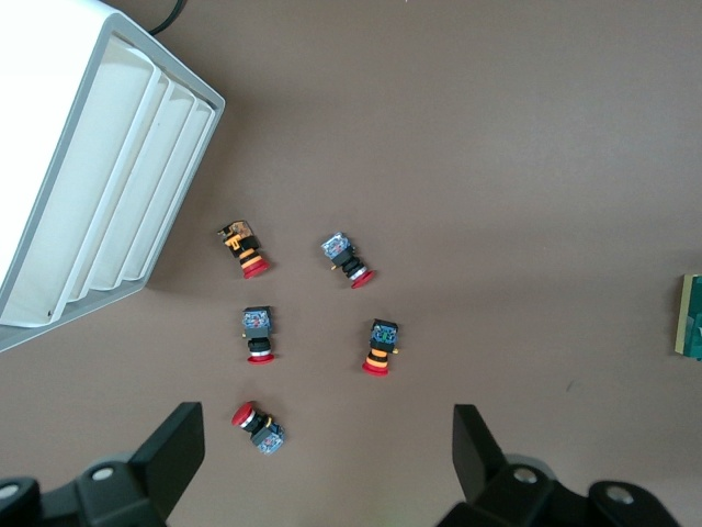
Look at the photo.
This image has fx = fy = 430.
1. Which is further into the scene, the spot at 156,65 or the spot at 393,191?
The spot at 393,191
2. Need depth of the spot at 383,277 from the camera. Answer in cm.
61.9 cm
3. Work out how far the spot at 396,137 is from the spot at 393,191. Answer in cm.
7.4 cm
